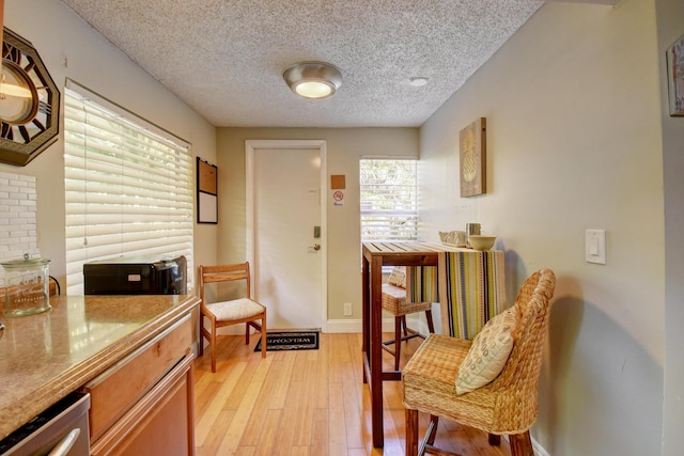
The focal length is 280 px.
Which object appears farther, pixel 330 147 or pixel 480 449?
pixel 330 147

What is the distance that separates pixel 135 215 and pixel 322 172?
1.69m

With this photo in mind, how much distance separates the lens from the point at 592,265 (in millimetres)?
1063

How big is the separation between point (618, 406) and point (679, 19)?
1.24m

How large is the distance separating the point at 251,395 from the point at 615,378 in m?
1.94

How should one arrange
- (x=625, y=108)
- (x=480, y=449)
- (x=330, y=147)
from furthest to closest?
(x=330, y=147)
(x=480, y=449)
(x=625, y=108)

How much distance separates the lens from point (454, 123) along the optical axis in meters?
2.16

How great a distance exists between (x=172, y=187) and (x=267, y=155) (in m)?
1.06

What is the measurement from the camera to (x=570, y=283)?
1.16 metres

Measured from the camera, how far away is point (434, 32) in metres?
1.46

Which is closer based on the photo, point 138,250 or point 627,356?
point 627,356

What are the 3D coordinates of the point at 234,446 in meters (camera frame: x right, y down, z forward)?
(-0.57, 1.17, 1.50)

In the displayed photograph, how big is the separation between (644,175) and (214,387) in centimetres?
256

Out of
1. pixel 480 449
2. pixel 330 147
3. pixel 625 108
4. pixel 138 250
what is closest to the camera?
pixel 625 108

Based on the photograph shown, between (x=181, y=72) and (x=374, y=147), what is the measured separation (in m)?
1.81

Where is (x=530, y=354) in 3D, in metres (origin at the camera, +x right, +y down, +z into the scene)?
(0.68, 0.45, 1.00)

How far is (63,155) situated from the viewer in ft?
4.18

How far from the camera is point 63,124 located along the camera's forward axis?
1.29m

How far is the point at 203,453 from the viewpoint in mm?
1452

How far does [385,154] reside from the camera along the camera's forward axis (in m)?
2.99

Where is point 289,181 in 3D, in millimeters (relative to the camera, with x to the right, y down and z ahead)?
(-568, -505, 3008)

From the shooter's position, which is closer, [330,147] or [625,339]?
[625,339]

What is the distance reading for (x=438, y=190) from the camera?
2.51 metres
